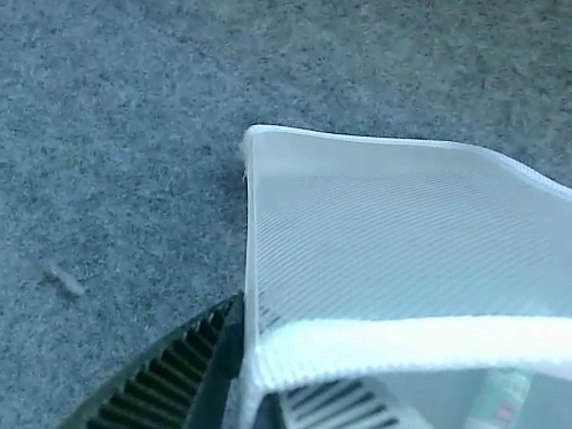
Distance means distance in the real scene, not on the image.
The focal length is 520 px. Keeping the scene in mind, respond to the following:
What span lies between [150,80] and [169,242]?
0.347 ft

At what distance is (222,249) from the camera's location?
0.275 meters

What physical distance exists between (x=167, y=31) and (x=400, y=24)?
0.144 m

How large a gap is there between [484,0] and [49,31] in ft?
0.894

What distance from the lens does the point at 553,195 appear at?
263 millimetres

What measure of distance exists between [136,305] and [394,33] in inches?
8.58

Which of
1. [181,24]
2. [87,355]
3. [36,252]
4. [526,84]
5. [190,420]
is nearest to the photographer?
[190,420]

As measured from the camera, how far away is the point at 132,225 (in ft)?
0.929

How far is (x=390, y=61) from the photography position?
1.027 ft

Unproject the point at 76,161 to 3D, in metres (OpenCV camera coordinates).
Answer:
(-0.123, -0.031, 0.299)

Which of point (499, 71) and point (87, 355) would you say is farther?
point (499, 71)

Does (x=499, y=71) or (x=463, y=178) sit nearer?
(x=463, y=178)

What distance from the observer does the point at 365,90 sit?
0.307 meters

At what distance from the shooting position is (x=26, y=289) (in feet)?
0.893

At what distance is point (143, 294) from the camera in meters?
0.269

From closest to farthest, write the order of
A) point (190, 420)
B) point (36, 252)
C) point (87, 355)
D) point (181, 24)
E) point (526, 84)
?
point (190, 420)
point (87, 355)
point (36, 252)
point (526, 84)
point (181, 24)

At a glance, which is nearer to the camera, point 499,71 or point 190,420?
point 190,420

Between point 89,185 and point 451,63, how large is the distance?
0.220m

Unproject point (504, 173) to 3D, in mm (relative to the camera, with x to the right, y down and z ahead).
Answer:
(112, -21, 274)

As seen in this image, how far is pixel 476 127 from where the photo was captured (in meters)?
0.295

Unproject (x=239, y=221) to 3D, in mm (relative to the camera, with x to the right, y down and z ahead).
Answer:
(-26, 4, 281)

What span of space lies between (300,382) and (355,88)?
0.782 feet

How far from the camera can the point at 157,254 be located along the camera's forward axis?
277 mm
